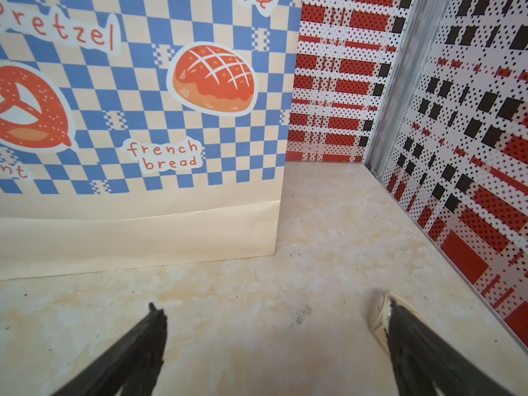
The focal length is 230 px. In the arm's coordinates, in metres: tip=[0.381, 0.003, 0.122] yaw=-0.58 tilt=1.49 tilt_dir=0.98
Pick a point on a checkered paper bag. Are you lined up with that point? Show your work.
Checkered paper bag: pixel (120, 107)
Where the gripper would land if lowered vertically: below the picture
Gap right in the picture ≈ -0.103 m
Gap up in the picture ≈ 0.099 m
Picture right, in the arm's axes = (cos(yaw), sin(yaw)) = (cos(-0.58), sin(-0.58)) = (0.836, -0.548)
Picture up, in the arm's axes = (-sin(yaw), cos(yaw)) = (0.548, 0.836)
Move = gap right * picture right + gap up * picture up = -0.103 * (0.836, -0.548) + 0.099 * (0.548, 0.836) = (-0.032, 0.139) m
New position = tip + move = (0.381, 0.003) + (-0.032, 0.139) = (0.349, 0.142) m
Length of the move = sqrt((-0.032)^2 + 0.139^2) = 0.143 m
Lined up (within 0.02 m)? 0.143 >= 0.02, so no
